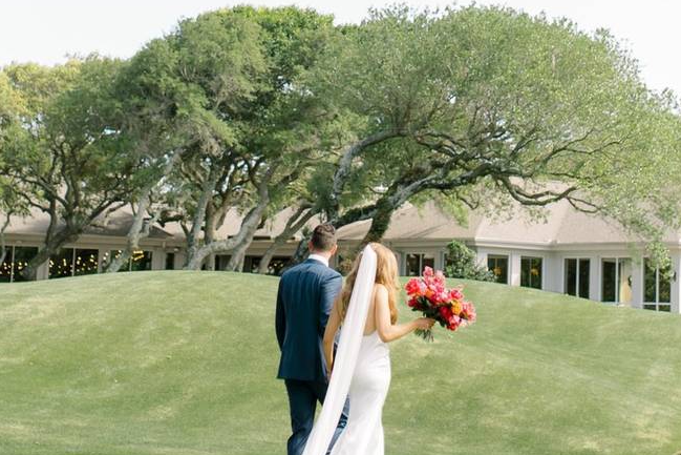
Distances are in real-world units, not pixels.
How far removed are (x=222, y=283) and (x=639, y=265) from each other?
1616 cm

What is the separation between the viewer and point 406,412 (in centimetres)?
1958

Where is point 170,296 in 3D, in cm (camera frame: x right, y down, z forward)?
(-391, 159, 2575)

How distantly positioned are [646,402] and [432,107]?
547 inches

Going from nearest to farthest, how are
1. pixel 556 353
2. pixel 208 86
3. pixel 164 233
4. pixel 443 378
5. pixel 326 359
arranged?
pixel 326 359 → pixel 443 378 → pixel 556 353 → pixel 208 86 → pixel 164 233

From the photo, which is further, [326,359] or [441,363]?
[441,363]

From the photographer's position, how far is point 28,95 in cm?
4557

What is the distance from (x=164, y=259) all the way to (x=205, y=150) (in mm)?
16314

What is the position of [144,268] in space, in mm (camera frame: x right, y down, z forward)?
(-9660, 2009, 55031)

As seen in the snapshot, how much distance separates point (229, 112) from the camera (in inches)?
1616

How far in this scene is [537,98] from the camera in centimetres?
2974

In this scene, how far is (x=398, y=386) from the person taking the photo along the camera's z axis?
20759 millimetres

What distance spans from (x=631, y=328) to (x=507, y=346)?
15.4ft

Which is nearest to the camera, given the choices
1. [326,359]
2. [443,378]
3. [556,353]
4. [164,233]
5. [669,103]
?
[326,359]

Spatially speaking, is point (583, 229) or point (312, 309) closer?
point (312, 309)

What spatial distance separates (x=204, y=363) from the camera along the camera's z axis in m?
21.8

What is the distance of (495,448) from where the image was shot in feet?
59.0

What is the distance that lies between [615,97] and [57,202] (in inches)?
1246

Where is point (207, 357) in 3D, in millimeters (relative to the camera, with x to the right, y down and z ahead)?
(-2621, 2559, 22024)

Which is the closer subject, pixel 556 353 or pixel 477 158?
pixel 556 353

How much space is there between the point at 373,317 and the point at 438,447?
10240 millimetres

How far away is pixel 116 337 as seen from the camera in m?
23.2

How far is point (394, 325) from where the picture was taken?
8114 mm
